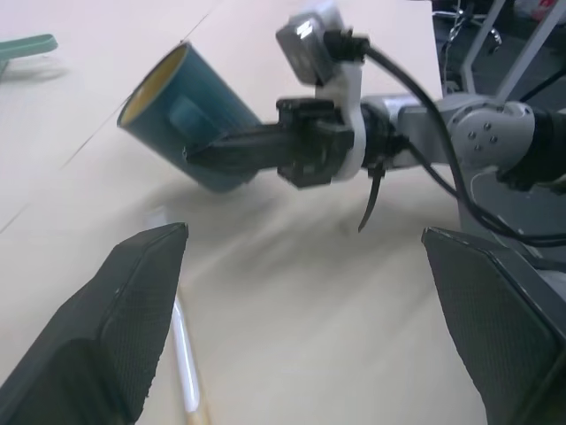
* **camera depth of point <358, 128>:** 0.234 metres
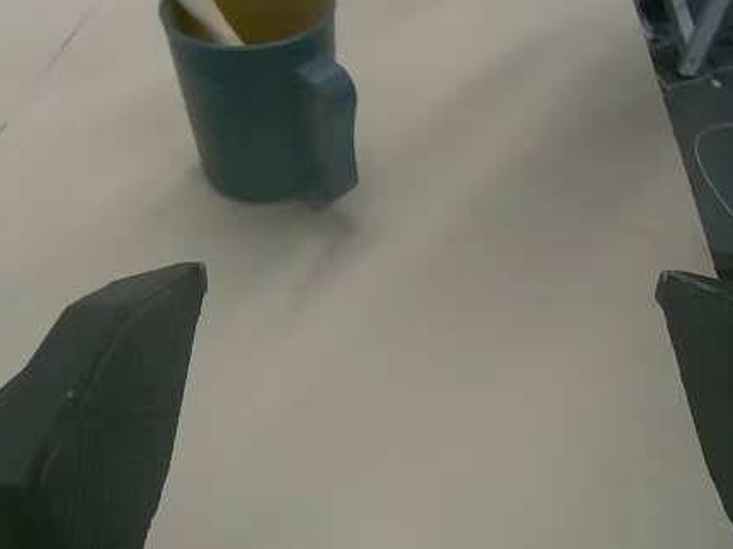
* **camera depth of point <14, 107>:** 0.394 metres
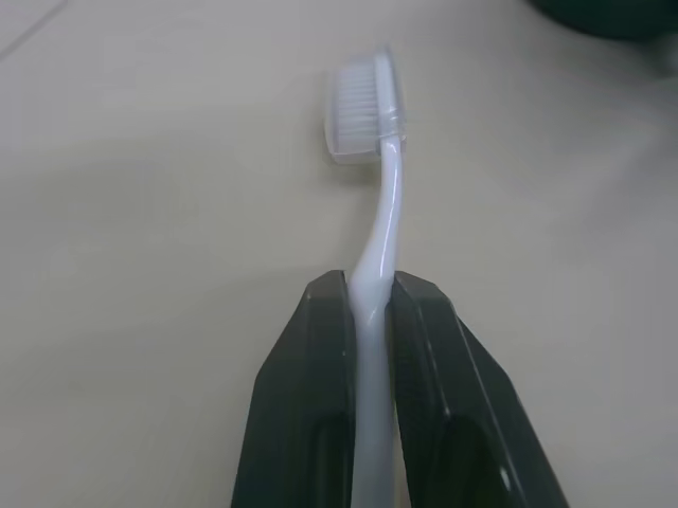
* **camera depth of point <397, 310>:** 0.079 metres
